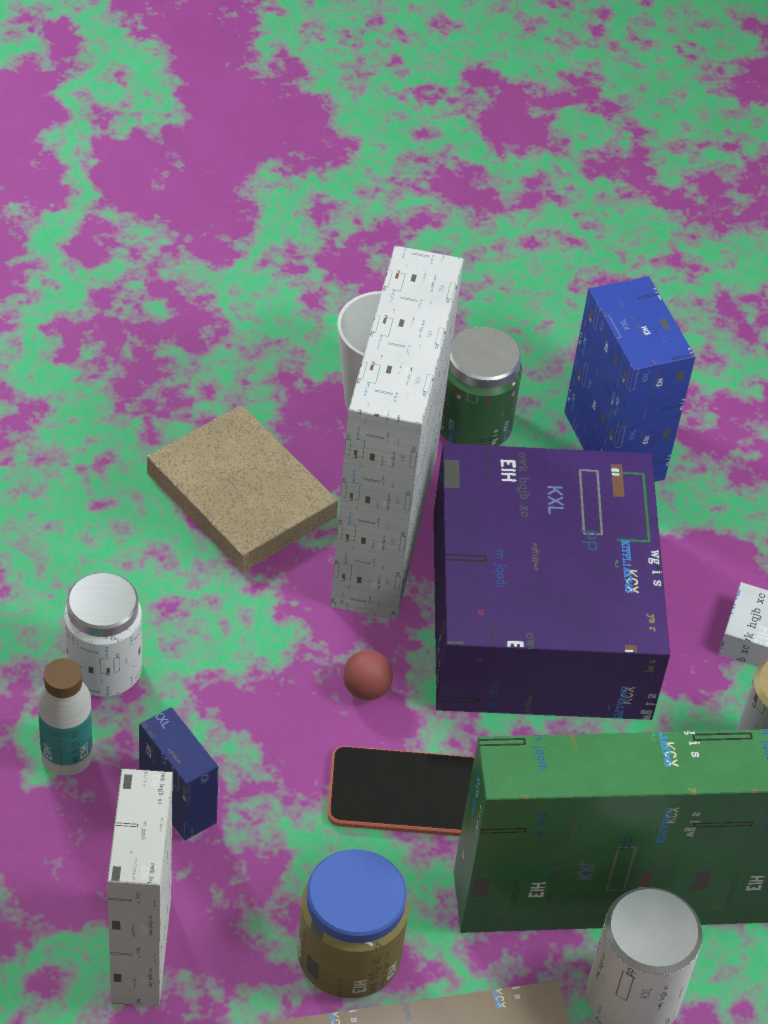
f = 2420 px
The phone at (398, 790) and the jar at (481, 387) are 40 centimetres apart.
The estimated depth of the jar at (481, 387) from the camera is 219 centimetres.
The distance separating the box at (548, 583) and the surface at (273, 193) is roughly 62 centimetres.
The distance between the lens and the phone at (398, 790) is 200 centimetres.
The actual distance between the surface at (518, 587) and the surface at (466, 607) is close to 5 centimetres.
